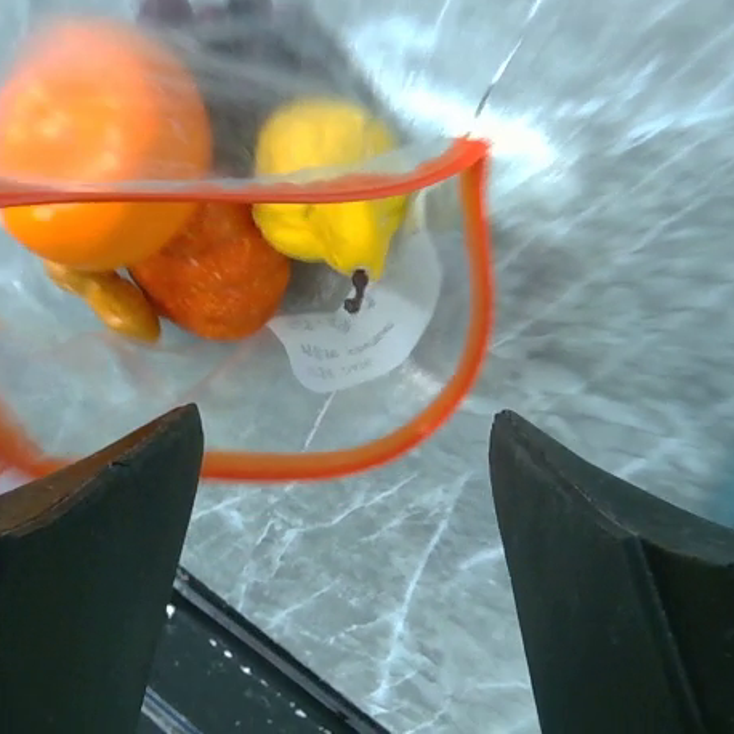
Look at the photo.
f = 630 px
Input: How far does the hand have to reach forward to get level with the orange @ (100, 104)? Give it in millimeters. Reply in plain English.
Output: Measured along the approach axis, the fingertips are short of the orange @ (100, 104) by 111 mm.
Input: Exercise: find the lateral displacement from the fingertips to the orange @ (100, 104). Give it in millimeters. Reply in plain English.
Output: Laterally, the orange @ (100, 104) lies away from the gripper tips by 82 mm left.
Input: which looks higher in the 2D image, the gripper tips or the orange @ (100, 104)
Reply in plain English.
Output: In the 2D image, the orange @ (100, 104) appears higher than the gripper tips.
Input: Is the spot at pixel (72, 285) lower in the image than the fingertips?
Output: No.
